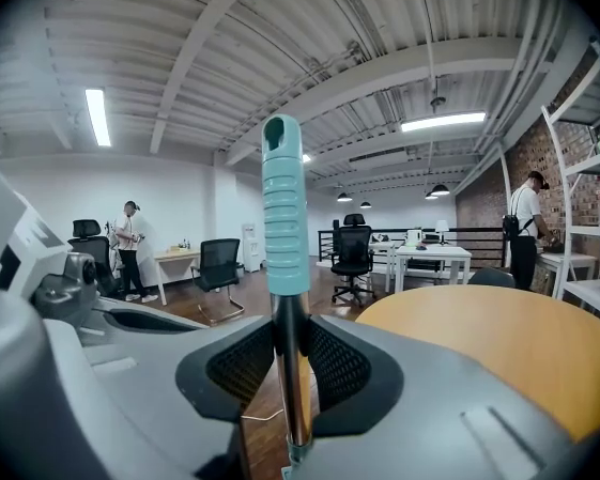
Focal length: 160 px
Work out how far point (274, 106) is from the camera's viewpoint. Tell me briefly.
Close to 1.99 meters.
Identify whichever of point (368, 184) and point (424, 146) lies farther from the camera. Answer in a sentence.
Point (368, 184) is the more distant one.
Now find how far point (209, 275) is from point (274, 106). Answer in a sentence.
I'd say 2.53 meters.
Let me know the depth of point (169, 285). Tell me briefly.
2.57 meters from the camera.
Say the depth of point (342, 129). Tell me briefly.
Depth: 2.70 meters.
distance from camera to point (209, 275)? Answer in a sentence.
It's 1.67 meters away.
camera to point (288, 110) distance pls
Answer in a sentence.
That's 1.91 meters.
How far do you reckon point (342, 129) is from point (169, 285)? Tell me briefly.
Around 4.54 meters, point to point.
